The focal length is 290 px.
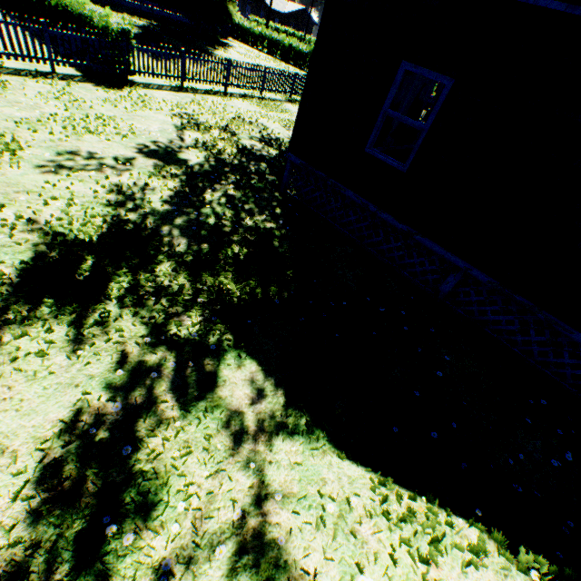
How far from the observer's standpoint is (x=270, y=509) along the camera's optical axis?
9.35 ft

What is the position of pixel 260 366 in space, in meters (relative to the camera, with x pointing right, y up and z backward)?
(-0.41, -1.05, -4.04)

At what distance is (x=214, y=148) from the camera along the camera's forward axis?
9.27m

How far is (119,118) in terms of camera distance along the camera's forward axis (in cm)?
894

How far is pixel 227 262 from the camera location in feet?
17.5

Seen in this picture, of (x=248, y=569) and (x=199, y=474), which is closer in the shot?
(x=248, y=569)

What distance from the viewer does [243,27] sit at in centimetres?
3603

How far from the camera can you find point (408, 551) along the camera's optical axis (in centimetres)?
243

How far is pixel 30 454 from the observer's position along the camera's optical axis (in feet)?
8.90

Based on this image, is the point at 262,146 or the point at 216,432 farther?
the point at 262,146

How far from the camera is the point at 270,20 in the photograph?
224 feet

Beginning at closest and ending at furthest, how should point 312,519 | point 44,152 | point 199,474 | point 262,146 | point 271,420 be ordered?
point 312,519, point 199,474, point 271,420, point 44,152, point 262,146

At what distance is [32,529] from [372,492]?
9.98ft

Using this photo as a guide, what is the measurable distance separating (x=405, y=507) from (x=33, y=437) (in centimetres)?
372

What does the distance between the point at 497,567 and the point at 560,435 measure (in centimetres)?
309

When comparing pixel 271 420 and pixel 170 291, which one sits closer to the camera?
pixel 271 420

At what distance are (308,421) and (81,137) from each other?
8703 mm

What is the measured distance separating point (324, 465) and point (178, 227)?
4871mm

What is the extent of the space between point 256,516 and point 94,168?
7406 millimetres

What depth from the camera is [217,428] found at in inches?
129

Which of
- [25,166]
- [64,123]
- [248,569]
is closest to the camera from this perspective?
[248,569]

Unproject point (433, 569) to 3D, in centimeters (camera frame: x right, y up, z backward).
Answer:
(116, -226, -236)

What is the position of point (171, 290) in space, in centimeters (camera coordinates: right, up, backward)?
(-188, -1, -458)
